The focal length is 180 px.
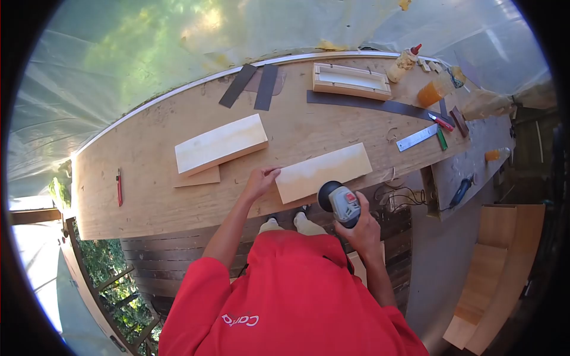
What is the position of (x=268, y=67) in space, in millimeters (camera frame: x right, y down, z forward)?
(-70, -384, 601)

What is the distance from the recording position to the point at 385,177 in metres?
0.584

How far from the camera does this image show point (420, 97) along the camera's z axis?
0.582m

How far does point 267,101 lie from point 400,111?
52.6cm

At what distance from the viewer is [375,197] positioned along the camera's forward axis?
139.0 centimetres

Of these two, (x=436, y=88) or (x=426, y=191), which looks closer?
(x=436, y=88)

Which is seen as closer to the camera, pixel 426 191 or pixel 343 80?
pixel 343 80

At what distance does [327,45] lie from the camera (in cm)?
56.3

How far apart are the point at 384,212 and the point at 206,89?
1525 millimetres

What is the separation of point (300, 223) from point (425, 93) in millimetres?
982

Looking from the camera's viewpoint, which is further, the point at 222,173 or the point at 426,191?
the point at 426,191

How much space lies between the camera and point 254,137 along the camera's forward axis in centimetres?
52.5

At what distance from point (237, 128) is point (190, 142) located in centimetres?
15.9

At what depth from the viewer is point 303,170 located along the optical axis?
1.711 ft

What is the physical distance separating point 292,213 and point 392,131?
971mm

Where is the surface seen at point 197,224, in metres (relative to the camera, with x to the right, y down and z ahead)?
(-0.312, 0.189, 0.559)

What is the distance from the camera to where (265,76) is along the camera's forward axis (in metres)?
0.601

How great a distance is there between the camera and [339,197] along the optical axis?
1.349 ft

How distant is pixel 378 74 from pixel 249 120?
52.2cm

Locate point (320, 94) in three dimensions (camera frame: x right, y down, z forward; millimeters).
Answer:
(119, -268, 601)

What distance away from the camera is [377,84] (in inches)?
23.00
